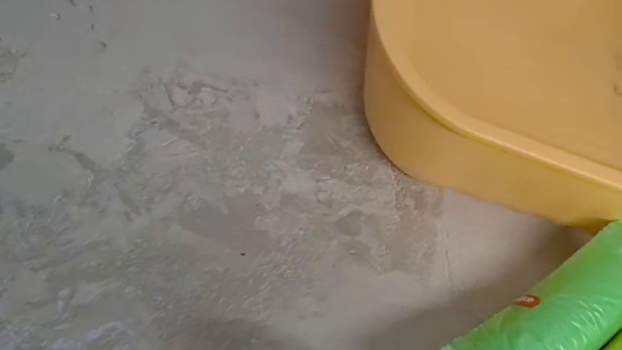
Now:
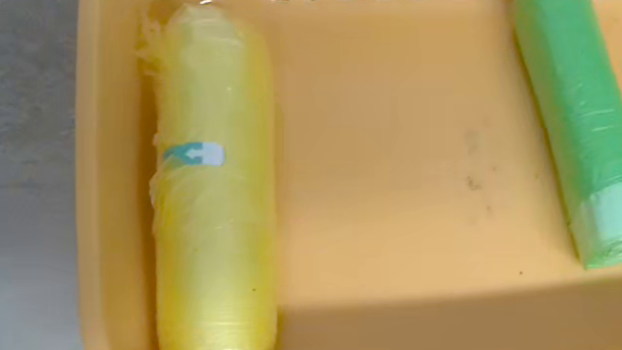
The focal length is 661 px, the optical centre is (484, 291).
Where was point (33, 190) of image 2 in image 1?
out of view
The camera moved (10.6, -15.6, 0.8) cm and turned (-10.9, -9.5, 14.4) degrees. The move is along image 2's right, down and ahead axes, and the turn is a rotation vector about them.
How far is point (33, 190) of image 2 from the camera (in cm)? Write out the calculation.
Same point in image 1: out of view, so can't triangulate
Depth ≈ 31.3 cm
